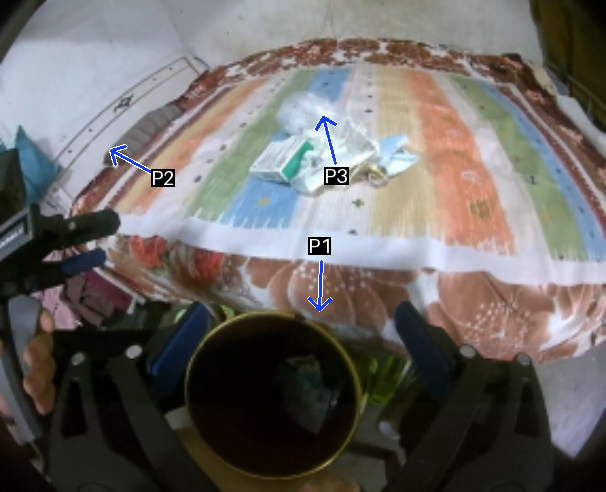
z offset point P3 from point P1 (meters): 0.11
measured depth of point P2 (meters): 0.71
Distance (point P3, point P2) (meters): 0.94
